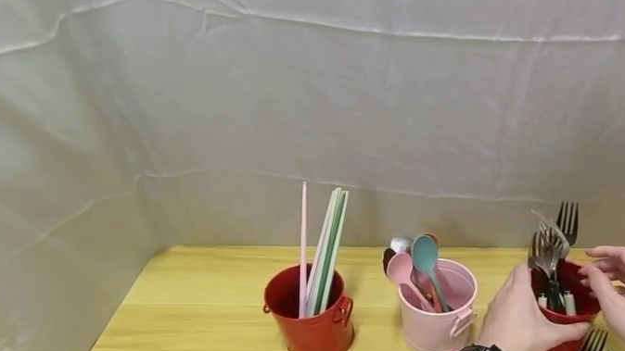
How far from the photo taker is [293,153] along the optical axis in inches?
23.45

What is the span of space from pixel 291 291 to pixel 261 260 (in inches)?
7.93

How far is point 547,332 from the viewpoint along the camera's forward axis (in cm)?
41.7

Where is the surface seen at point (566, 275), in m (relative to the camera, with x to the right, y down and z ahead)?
(0.310, 0.132, 0.485)

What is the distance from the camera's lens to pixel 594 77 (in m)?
0.445

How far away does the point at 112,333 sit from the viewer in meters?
0.656

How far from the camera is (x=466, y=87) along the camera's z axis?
19.17 inches

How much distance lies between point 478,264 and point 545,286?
0.179 m

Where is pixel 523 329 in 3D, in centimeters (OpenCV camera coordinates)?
(22.0, 17.9, 41.8)

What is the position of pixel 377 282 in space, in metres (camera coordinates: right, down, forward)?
(0.095, 0.178, 0.649)

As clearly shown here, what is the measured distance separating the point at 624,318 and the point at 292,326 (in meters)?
0.370

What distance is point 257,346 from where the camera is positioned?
0.598 m

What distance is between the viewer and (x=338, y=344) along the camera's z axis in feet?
1.790

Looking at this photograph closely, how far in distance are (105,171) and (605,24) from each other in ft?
1.970

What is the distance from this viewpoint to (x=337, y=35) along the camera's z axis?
1.558 feet

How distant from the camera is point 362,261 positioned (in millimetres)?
698
